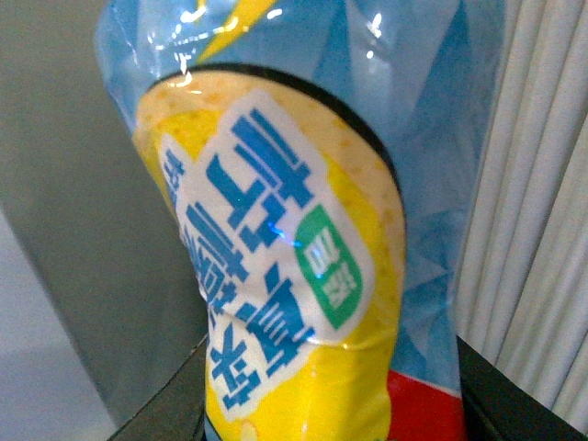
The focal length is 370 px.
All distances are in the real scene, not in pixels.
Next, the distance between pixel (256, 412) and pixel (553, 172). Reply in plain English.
The real-world distance between pixel (256, 412) and pixel (553, 172) is approximately 40.9 centimetres.
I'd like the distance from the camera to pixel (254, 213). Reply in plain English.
In this image, the depth of pixel (254, 213) is roughly 6.0 centimetres.
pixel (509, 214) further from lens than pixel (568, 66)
Yep.
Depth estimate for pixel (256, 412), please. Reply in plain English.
The distance from the camera to pixel (256, 412) comes out to 6.2 centimetres.
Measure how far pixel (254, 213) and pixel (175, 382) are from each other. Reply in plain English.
From pixel (254, 213) to pixel (175, 382) it is 3.7 centimetres.
